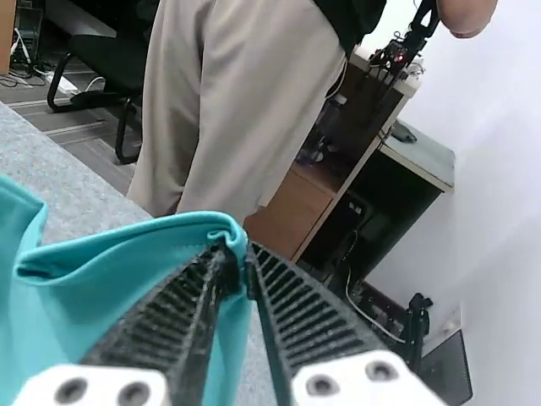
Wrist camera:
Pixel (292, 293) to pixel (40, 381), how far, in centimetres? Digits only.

6.0

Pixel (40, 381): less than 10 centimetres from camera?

yes

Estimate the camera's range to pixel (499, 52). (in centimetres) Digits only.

127.7

